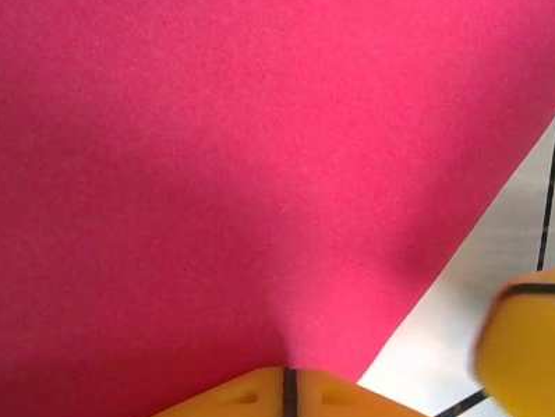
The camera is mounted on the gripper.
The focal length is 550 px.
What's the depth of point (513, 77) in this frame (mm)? 131
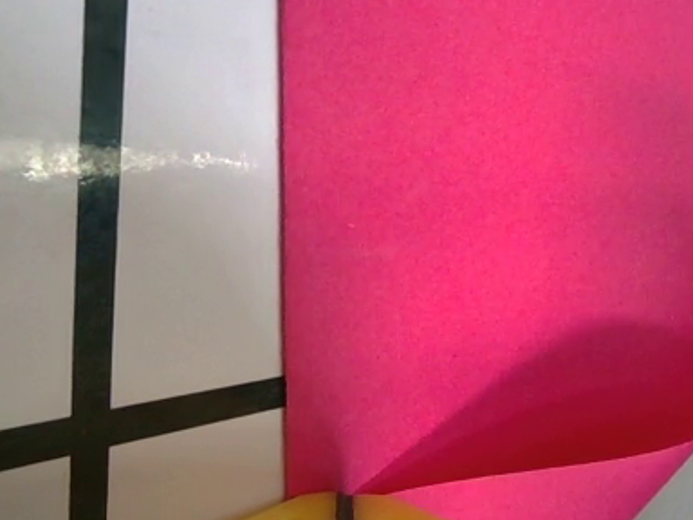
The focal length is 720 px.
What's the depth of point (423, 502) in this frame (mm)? 106
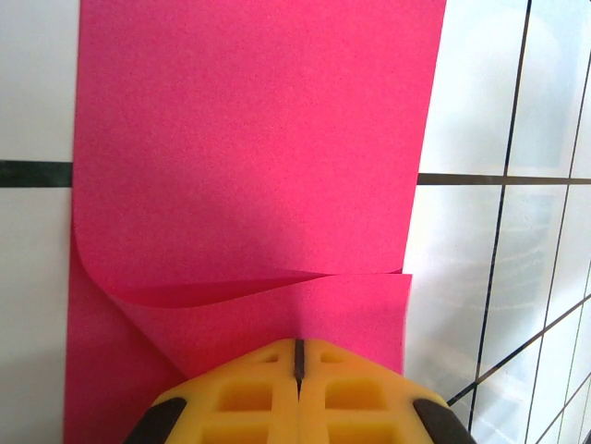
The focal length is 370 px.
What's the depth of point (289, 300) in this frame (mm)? 91
